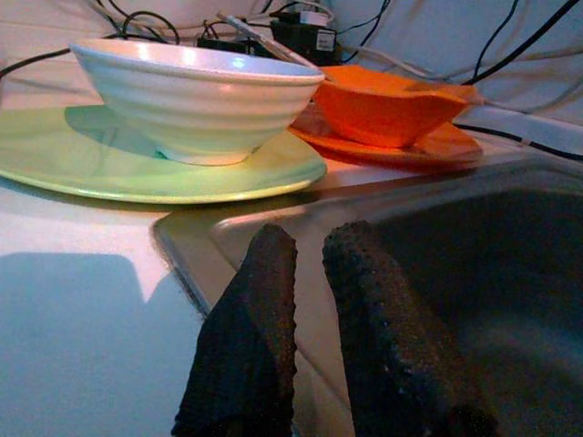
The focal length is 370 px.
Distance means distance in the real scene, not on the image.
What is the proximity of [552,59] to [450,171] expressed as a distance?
245 mm

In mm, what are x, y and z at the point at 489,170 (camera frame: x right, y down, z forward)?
(184, -42, 336)

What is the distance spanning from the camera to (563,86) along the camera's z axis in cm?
42.1

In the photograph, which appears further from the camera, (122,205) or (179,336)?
(122,205)

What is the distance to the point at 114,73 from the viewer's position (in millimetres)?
179

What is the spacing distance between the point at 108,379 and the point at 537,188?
0.363 metres

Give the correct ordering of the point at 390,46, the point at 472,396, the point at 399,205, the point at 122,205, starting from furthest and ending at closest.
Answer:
1. the point at 390,46
2. the point at 399,205
3. the point at 122,205
4. the point at 472,396

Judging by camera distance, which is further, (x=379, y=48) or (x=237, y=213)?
(x=379, y=48)

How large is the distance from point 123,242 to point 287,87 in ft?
0.372

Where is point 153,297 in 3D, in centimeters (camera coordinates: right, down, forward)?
(-5.1, 3.0, 13.3)

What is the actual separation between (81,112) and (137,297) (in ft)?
0.759

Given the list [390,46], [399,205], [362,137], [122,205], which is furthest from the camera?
[390,46]

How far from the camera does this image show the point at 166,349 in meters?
0.114

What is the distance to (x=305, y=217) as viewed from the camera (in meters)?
0.201

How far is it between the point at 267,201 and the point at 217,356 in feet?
0.483

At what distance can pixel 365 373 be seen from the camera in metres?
0.066

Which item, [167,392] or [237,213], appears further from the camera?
[237,213]

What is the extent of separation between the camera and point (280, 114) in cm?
20.9

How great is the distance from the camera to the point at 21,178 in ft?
0.565

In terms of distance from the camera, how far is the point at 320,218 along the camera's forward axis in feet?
0.666

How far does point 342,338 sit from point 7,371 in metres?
0.096

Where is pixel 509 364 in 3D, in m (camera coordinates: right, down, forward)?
(0.215, 0.146, 0.355)

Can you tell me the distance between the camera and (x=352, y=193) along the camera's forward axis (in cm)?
24.3
